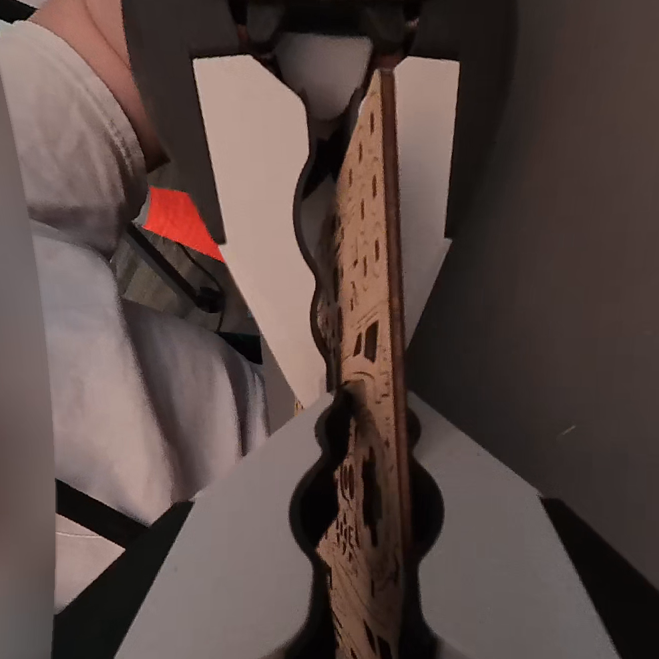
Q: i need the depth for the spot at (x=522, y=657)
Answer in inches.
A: 2.3 inches
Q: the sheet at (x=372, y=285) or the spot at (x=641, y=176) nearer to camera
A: the sheet at (x=372, y=285)
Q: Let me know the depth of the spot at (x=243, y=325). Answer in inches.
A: 77.4 inches
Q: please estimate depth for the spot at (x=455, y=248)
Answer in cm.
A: 20.0 centimetres
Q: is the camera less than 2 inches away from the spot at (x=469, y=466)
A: no
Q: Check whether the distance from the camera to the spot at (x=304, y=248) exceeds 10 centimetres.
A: yes
